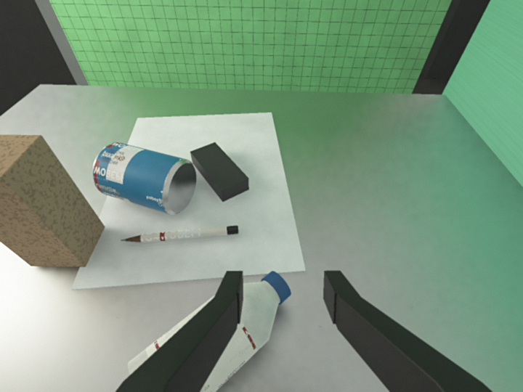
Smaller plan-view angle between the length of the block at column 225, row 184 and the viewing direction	35 deg
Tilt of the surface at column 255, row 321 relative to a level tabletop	36 deg
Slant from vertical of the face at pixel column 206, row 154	90 deg
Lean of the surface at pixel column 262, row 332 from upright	29 deg
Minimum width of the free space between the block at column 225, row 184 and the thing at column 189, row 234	4.8 cm
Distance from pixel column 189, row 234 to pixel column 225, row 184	8.5 cm
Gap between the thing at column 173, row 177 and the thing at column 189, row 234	2.1 cm
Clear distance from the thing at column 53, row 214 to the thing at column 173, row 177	3.0 cm
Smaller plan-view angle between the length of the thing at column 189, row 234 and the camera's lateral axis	7 deg
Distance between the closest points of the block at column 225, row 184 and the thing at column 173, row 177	1.7 cm
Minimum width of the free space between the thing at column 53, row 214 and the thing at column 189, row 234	3.0 cm
